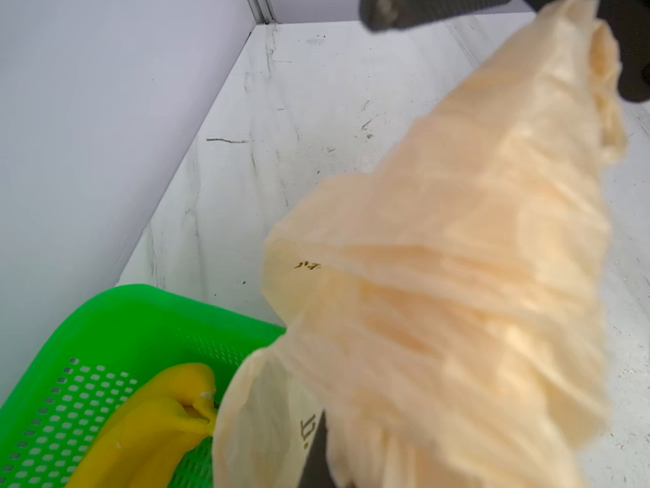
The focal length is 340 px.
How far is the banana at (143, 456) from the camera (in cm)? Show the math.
Real size ≈ 6.7 cm
Edge pixels: (102, 427), (172, 477)
Size in pixels = √((172 − 102)² + (477 − 427)²) = 86 px
Distance from the camera = focal length × real size ÷ size in pixels = 340 × 6.7 ÷ 86 = 26.5 cm
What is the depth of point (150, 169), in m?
0.466
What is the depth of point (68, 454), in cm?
27.9
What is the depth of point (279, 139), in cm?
48.2
